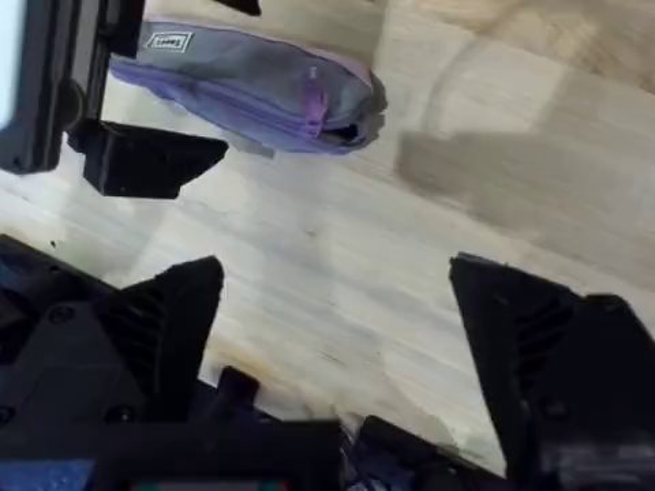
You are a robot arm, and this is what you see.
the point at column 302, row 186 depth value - 18 inches
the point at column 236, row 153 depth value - 19 inches
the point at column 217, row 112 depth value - 15 inches
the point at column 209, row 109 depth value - 15 inches
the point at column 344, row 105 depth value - 14 inches
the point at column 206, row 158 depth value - 15 inches
